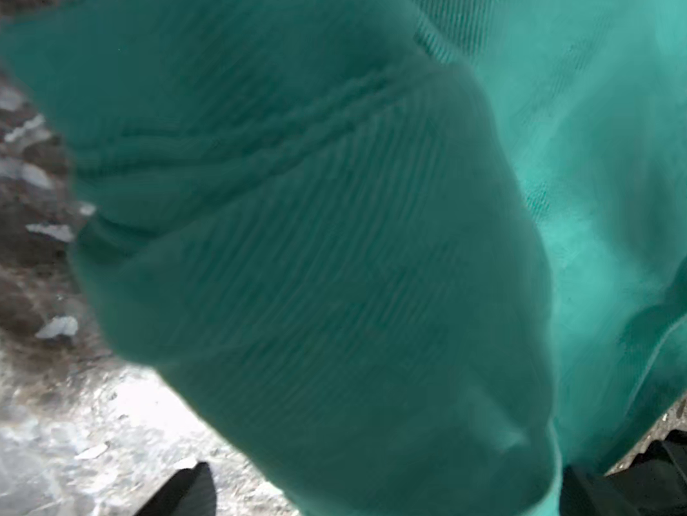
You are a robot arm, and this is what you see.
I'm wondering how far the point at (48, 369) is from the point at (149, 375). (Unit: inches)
0.9 in
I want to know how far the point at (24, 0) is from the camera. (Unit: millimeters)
99 mm
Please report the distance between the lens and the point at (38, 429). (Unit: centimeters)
12.2 cm
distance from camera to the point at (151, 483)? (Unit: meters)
0.139 m
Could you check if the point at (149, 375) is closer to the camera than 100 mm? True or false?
false
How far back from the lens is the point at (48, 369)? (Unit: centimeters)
11.9 cm
